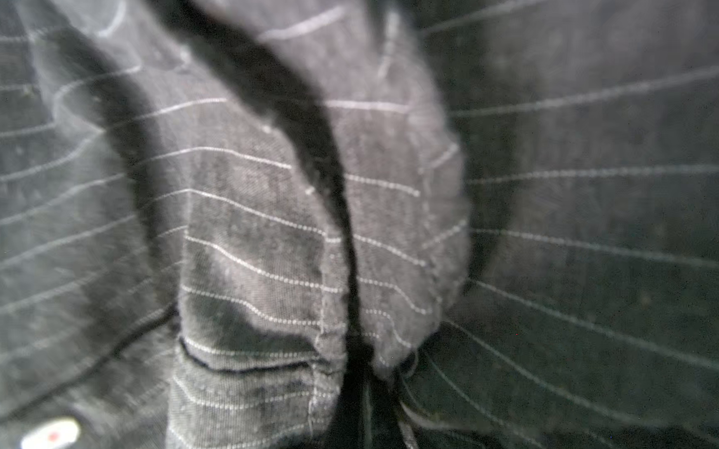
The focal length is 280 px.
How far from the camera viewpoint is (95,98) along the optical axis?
7.0 cm

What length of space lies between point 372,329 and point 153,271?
2.61 inches

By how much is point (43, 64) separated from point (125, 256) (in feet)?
0.16

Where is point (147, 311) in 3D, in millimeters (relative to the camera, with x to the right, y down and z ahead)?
(-63, 24, 83)

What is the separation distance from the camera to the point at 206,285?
3.27 inches

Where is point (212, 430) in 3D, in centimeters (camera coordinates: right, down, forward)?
(-4.6, 6.1, 8.9)

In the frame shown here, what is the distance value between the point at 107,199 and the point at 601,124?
11.0 cm

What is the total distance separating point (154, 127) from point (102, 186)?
0.066 ft

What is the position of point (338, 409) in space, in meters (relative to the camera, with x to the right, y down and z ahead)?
(-0.005, 0.044, 0.072)

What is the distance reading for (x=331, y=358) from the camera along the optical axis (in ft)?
0.28

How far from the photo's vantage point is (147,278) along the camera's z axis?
0.08m

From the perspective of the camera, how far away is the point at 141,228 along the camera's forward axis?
79 millimetres

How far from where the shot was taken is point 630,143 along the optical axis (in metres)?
0.04

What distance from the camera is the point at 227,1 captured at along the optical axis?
4.9cm

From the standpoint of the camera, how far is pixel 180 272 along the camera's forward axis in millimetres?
83

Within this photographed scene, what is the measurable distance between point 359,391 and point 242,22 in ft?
0.28

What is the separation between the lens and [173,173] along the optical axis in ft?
0.25

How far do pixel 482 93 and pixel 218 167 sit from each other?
6.1 centimetres
